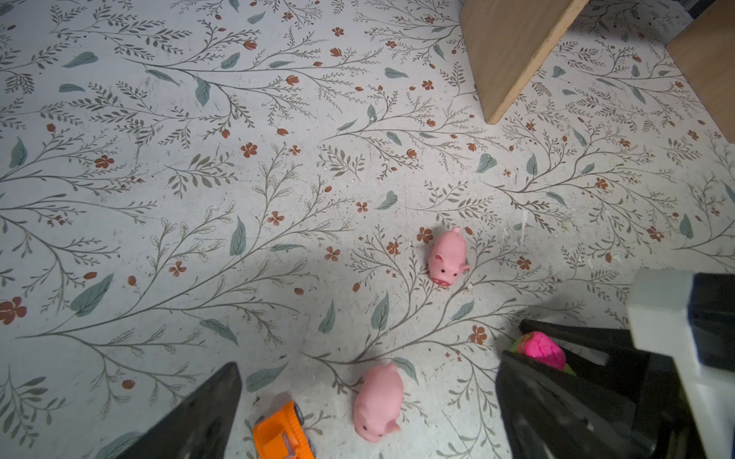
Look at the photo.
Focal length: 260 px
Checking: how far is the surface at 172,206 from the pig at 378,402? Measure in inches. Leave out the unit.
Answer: 9.2
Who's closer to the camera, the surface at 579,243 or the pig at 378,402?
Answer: pig at 378,402
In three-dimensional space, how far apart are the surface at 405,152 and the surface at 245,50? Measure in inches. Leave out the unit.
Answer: 9.0
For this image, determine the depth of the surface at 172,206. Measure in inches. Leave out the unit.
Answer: 9.2
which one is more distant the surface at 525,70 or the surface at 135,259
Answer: surface at 525,70
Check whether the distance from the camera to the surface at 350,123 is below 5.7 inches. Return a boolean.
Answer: False
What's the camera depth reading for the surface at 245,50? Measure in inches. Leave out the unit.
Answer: 12.5
